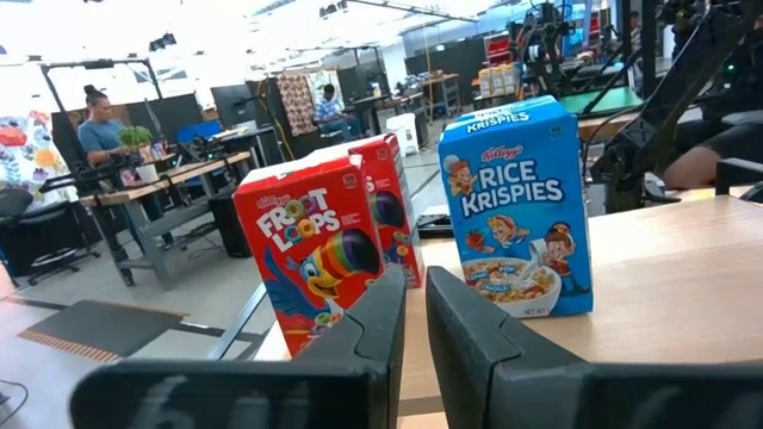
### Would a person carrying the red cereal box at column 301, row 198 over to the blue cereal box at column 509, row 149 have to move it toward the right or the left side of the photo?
right

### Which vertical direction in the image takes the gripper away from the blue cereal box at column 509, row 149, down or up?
down

